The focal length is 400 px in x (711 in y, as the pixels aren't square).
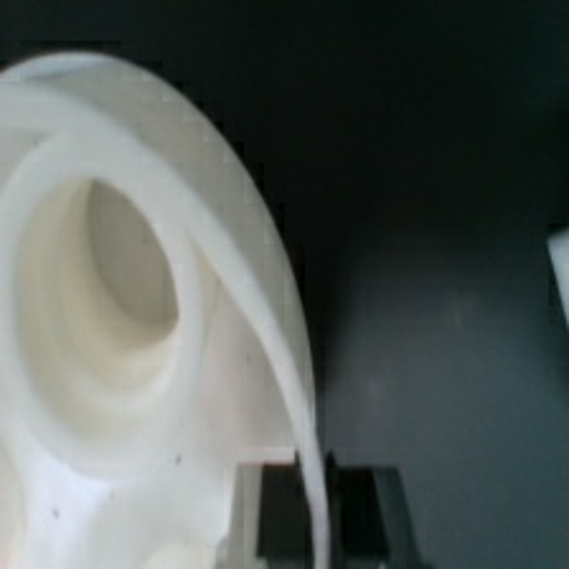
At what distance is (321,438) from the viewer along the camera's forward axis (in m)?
0.103

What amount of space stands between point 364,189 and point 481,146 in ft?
0.085

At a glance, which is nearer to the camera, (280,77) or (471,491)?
(280,77)

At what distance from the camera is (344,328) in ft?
0.319

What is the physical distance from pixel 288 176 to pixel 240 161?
11mm

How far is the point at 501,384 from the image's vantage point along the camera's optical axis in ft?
0.330

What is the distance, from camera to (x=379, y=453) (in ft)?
0.341

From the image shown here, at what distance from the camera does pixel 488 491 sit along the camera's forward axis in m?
0.107

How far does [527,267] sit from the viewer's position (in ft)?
0.311

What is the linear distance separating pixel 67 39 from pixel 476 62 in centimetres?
8.6

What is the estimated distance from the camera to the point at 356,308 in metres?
0.096

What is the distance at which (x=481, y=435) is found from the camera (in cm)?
10.3

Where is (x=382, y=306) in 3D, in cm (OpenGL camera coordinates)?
(2.2, -0.4, -9.6)

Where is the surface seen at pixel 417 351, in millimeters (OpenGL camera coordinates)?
(32, -10, -98)

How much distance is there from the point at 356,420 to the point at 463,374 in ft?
0.089

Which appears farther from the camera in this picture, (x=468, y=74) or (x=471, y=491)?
(x=471, y=491)

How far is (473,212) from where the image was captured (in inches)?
3.63

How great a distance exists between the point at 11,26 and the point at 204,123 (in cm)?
4.1

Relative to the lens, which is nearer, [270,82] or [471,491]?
[270,82]

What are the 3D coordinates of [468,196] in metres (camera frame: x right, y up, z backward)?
(0.041, 0.011, -0.091)
